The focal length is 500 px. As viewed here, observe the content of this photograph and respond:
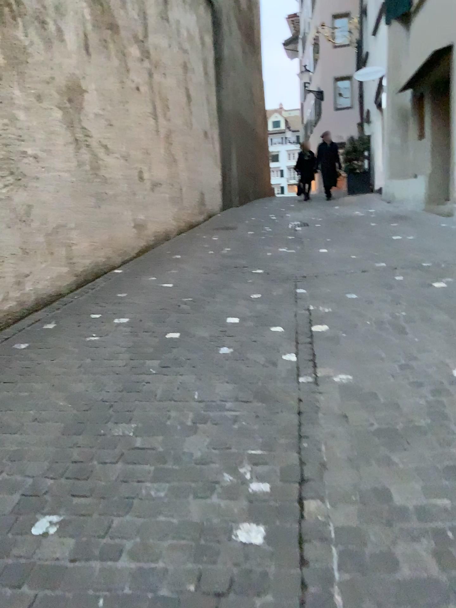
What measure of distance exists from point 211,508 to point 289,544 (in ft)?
1.01

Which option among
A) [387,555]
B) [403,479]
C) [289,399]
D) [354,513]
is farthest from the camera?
[289,399]

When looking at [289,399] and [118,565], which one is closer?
[118,565]

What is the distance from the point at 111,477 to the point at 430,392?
1.56m

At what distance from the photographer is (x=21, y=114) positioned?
13.5ft

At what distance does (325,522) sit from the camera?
1.67 meters

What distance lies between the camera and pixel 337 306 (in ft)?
12.9

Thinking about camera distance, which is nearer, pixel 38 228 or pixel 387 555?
pixel 387 555

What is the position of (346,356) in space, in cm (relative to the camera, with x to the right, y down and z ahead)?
(72, 35, 301)

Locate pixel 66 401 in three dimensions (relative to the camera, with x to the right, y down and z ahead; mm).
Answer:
(-838, 543, 2623)

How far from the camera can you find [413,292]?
4.09 meters

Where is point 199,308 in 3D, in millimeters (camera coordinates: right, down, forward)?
(-223, 93, 4082)

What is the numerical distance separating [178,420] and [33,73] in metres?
3.47

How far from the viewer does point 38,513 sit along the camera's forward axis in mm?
1785

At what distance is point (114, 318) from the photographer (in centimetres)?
396

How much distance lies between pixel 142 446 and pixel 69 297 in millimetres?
2820

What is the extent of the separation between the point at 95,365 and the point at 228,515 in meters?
1.60

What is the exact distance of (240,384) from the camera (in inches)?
108

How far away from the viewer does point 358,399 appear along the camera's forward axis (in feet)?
8.13

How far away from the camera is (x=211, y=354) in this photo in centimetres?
317

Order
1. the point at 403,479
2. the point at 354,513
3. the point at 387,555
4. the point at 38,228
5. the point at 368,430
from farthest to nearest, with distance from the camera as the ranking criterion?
the point at 38,228
the point at 368,430
the point at 403,479
the point at 354,513
the point at 387,555

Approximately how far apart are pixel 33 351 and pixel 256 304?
1746mm

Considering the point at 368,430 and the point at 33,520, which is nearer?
the point at 33,520
